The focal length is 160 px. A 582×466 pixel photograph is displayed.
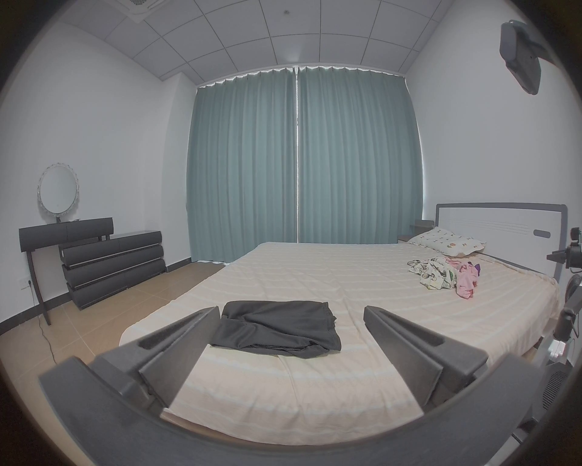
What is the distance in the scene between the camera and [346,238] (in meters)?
1.909

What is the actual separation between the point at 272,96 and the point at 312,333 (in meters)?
2.572

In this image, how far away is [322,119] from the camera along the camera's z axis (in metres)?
1.731

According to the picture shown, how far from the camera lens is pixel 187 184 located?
6.729 ft

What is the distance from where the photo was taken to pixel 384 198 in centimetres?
179.4

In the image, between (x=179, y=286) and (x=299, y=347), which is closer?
(x=299, y=347)

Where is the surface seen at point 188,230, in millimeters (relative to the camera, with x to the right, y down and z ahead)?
(-1555, -44, 2144)

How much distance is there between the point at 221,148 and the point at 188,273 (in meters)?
1.748

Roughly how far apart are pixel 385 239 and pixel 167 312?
2.207 metres

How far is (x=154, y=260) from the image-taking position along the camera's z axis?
1.566 m

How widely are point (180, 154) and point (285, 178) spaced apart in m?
1.584

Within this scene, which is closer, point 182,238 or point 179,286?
point 179,286

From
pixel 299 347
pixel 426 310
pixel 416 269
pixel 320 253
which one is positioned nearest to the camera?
pixel 299 347

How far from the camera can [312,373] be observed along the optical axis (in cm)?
24.6

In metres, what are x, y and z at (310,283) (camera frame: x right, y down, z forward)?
(0.086, 0.218, 0.672)

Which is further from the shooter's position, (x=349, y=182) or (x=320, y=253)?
(x=349, y=182)

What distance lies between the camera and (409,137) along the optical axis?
1.620m

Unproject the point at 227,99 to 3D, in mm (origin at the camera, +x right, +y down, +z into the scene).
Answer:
(-952, -2015, 1807)

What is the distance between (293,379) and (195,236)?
243.8 cm

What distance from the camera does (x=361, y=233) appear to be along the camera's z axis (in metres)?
1.883

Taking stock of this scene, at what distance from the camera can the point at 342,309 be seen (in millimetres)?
473

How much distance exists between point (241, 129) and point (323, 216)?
1.630 meters

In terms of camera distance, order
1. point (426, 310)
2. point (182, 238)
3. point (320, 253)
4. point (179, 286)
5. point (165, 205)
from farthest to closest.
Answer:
1. point (182, 238)
2. point (165, 205)
3. point (179, 286)
4. point (320, 253)
5. point (426, 310)
